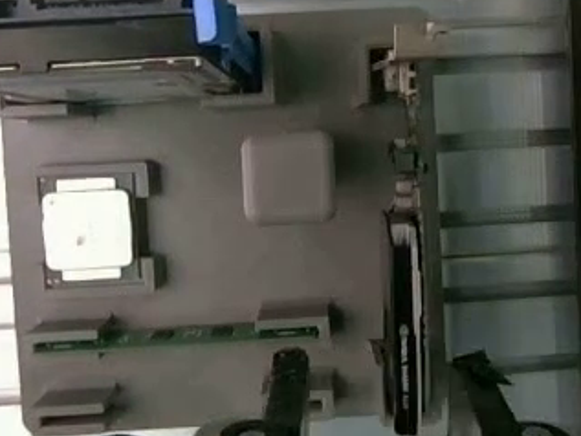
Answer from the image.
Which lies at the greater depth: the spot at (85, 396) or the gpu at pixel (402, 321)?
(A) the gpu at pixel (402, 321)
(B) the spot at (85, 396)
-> (B)
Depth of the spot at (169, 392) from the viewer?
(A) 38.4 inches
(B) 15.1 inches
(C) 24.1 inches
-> (B)
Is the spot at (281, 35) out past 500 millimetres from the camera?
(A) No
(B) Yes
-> (A)
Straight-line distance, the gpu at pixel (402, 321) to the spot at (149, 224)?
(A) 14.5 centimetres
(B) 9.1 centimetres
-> (A)
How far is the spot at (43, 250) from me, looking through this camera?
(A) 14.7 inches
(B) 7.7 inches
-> (A)
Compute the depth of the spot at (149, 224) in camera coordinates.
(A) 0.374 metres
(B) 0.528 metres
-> (A)
